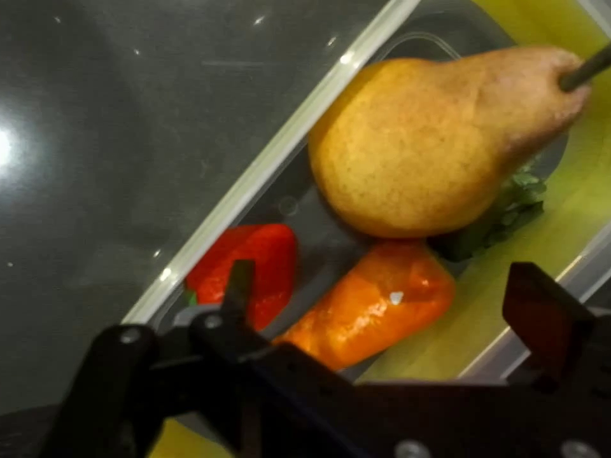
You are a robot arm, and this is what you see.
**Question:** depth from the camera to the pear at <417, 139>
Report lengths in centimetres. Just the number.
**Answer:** 14.1

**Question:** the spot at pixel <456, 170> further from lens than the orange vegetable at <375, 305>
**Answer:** No.

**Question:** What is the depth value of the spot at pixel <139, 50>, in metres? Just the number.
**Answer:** 0.188

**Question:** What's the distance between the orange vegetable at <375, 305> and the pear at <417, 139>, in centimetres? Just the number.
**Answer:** 7.3

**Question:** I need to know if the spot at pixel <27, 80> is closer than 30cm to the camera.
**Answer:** Yes.

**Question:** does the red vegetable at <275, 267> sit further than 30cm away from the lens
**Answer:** No.

